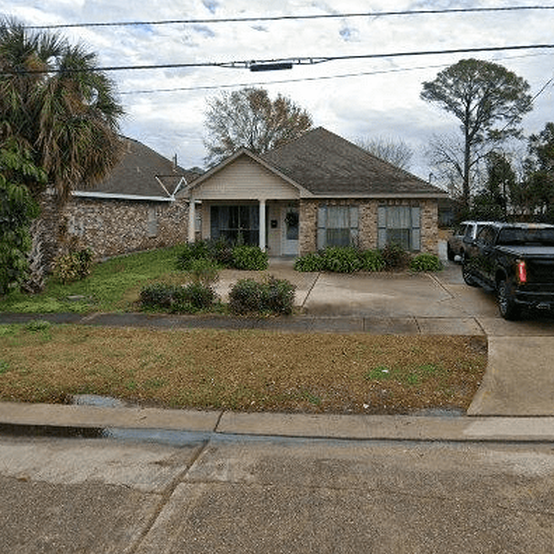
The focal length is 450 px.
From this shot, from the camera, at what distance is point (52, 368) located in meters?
6.42

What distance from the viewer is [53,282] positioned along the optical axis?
43.5 feet

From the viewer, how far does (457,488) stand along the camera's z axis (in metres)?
3.56

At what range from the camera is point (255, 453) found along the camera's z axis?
4274 mm

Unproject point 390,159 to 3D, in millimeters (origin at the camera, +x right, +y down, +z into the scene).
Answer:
(12067, -12518, 45655)

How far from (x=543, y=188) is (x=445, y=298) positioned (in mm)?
28898

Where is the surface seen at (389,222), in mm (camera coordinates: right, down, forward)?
(4177, -2061, 16274)

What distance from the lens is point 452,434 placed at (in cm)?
440

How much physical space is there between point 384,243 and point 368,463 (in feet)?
42.8

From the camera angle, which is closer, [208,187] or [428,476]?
[428,476]

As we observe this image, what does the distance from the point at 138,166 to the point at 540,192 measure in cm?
2926

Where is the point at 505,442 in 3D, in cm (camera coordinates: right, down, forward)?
(214, 151, 426)

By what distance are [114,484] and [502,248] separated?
7.34m

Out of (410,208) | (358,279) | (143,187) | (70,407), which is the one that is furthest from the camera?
(143,187)

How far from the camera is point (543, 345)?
262 inches

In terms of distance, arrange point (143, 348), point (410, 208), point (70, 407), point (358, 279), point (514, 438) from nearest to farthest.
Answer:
point (514, 438) → point (70, 407) → point (143, 348) → point (358, 279) → point (410, 208)

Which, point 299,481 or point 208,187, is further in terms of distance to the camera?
point 208,187

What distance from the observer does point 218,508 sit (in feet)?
11.5

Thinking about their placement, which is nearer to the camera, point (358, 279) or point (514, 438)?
point (514, 438)

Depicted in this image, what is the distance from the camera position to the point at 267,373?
5.94 m

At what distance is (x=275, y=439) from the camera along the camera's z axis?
4528mm

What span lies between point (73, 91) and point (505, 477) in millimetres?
11085

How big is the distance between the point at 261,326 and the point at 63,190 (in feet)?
20.4
